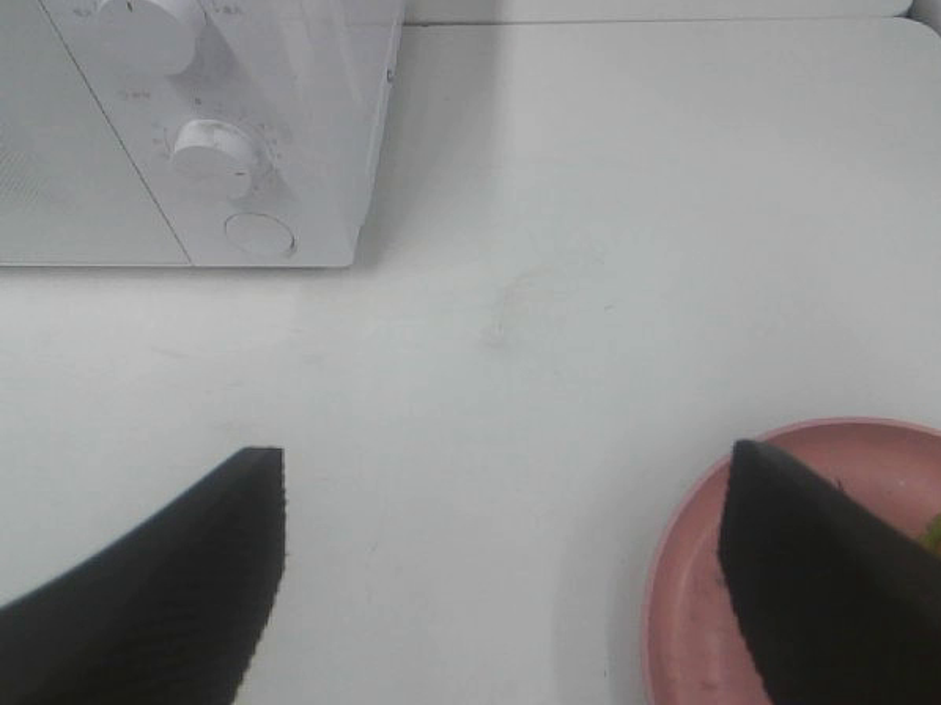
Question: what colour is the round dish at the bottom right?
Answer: pink

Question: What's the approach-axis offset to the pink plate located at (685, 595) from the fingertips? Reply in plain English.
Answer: About 17.1 cm.

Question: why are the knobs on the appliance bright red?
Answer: they're not red, they're white

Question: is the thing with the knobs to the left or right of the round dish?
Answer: left

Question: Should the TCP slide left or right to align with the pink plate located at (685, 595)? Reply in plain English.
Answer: Right for the pink plate located at (685, 595).

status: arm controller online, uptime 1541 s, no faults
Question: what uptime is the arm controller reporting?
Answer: the arm controller reports an uptime of 1541 s.

